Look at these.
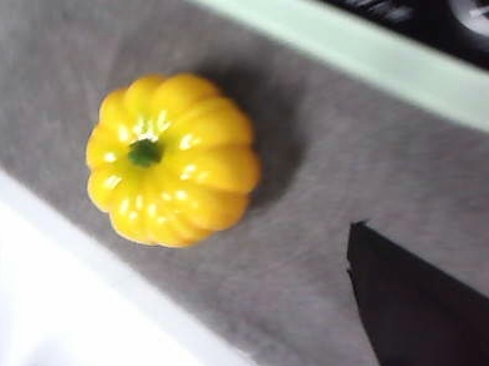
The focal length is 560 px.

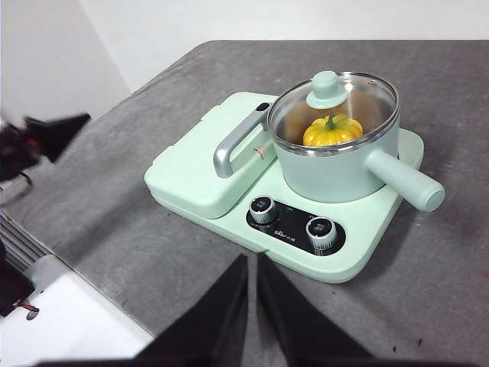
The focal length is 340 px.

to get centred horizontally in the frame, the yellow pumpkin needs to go left.
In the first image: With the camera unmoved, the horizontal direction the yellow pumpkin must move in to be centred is right.
